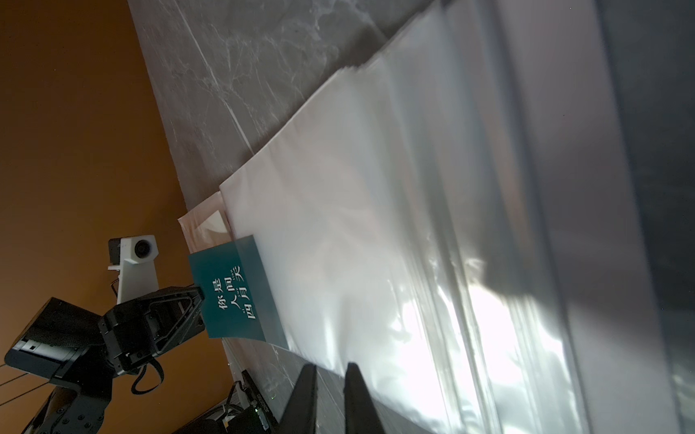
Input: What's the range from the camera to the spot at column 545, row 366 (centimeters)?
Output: Approximately 8.9 cm.
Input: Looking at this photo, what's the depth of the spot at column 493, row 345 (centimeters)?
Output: Approximately 9.8 cm.
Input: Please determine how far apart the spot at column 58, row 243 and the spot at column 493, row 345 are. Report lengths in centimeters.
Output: Approximately 72.2 cm.
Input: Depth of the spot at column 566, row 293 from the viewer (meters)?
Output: Approximately 0.083 m.
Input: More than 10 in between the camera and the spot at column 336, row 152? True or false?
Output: False.
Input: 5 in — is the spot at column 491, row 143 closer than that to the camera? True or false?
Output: True.
